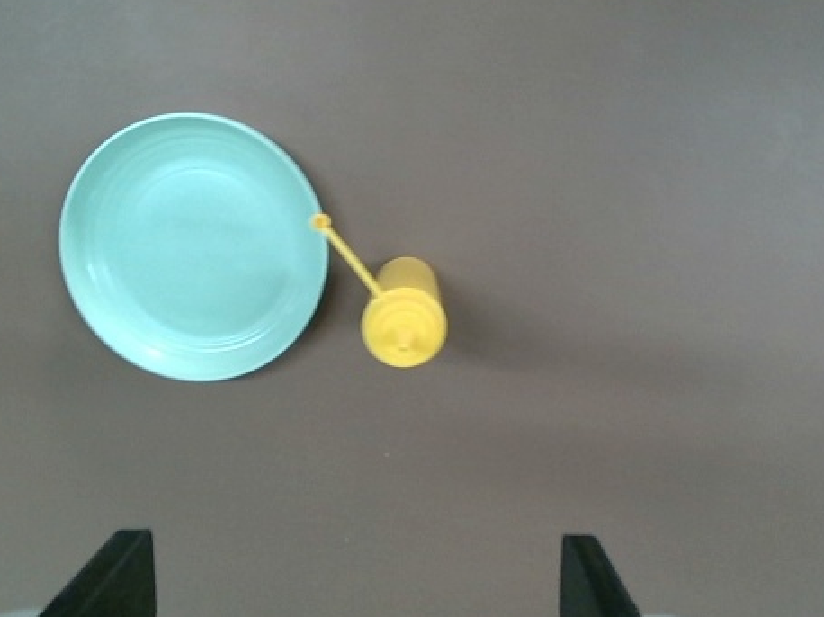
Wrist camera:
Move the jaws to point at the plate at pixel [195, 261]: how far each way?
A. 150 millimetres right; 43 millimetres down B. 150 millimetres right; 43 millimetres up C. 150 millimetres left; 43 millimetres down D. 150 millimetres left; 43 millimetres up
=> D
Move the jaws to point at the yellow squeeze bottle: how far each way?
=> 9 millimetres right; 19 millimetres up
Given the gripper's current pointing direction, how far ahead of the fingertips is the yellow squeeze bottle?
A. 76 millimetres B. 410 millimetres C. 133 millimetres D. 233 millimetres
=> D
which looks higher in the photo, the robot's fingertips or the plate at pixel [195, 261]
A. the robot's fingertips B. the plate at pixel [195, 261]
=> B
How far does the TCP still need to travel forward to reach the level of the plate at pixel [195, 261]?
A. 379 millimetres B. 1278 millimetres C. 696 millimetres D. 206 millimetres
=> A
